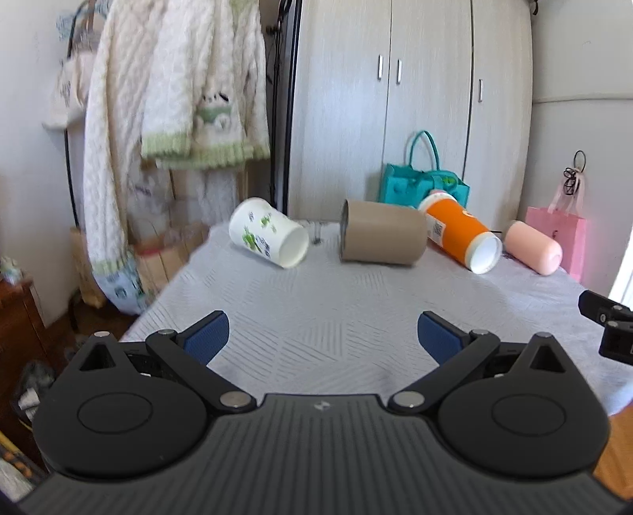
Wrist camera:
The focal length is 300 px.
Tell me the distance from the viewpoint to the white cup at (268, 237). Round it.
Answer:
It's about 33 centimetres away.
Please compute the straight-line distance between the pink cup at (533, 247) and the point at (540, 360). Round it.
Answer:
Close to 41 centimetres.
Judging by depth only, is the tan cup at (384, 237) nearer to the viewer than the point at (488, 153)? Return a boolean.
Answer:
True
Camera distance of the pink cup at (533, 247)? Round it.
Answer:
It's 38 centimetres away.
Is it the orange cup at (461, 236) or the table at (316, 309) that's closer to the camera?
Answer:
The table is nearer the lens.
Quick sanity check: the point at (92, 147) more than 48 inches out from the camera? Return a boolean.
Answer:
False
